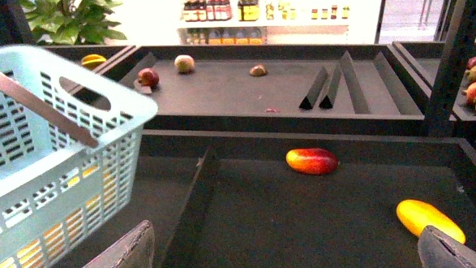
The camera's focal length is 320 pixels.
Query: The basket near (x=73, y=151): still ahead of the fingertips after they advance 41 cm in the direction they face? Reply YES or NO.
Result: NO
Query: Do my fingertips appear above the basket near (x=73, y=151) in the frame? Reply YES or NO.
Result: NO
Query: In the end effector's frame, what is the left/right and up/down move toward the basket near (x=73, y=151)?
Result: Left 22 cm; down 10 cm
